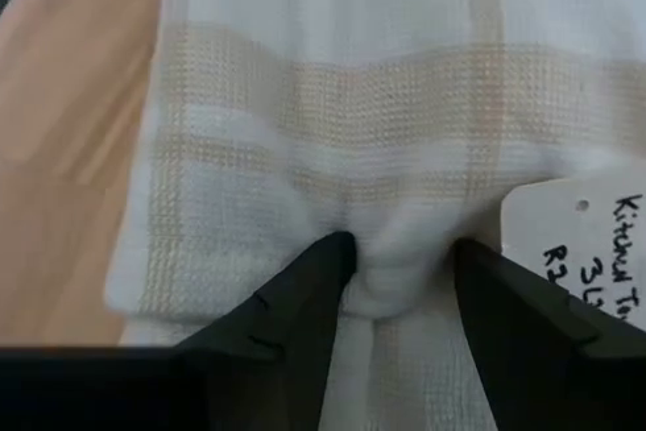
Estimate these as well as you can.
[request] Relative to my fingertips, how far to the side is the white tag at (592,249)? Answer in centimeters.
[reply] 4.6 cm right
